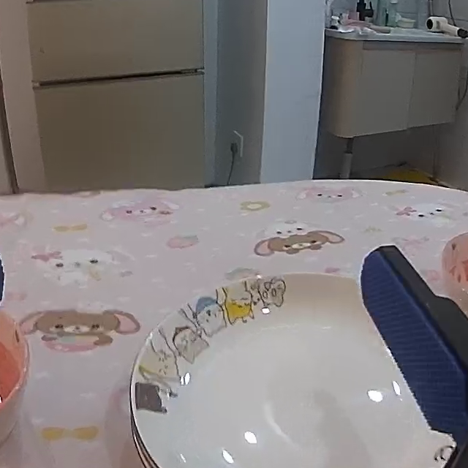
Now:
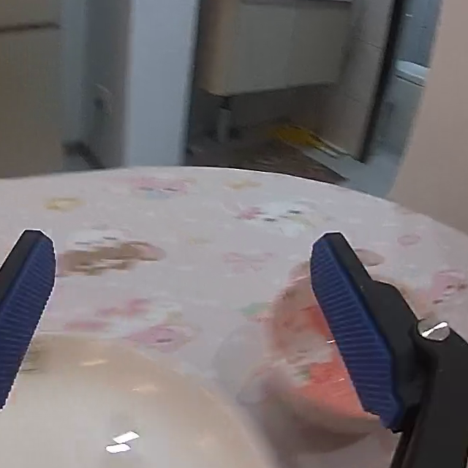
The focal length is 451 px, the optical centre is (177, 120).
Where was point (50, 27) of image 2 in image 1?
[193, 73]
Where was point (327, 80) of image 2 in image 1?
[443, 120]
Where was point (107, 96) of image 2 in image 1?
[240, 140]
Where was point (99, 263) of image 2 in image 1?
[296, 245]
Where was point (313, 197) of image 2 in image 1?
[452, 200]
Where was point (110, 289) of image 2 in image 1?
[309, 263]
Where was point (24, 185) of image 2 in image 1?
[217, 193]
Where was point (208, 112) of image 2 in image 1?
[333, 156]
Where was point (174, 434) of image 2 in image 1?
[381, 350]
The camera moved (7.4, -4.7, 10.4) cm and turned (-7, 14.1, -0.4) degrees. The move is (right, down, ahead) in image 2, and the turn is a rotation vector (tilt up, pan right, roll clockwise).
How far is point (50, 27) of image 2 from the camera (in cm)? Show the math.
In image 1: (193, 73)
Lens distortion: too large to triangulate
Depth ≈ 119.1 cm
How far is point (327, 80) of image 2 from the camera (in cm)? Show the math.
In image 1: (443, 120)
Lens distortion: too large to triangulate
Depth ≈ 197.0 cm
